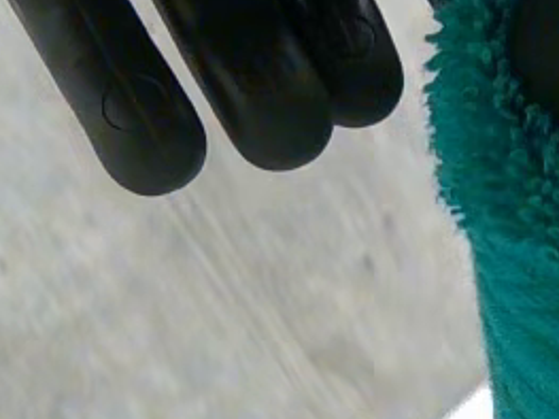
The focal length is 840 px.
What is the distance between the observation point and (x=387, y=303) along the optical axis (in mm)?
716

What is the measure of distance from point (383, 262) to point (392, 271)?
1.1cm

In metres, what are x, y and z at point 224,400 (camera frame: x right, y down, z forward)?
(-0.042, 0.150, 0.674)

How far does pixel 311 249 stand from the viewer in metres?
0.704

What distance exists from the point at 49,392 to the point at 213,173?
0.674 ft

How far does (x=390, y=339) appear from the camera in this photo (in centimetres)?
71.4

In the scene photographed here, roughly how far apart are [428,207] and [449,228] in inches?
1.09

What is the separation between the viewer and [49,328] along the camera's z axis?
646 mm

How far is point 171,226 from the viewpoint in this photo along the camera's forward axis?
67.6 centimetres

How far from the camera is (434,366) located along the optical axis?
2.369 feet

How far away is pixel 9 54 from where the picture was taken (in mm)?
657

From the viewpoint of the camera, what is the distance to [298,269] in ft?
2.294

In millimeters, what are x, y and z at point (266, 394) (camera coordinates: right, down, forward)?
(-8, 148, 683)

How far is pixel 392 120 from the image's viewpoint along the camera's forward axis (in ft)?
2.407

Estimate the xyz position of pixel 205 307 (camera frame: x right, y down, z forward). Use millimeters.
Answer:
(-57, 77, 677)
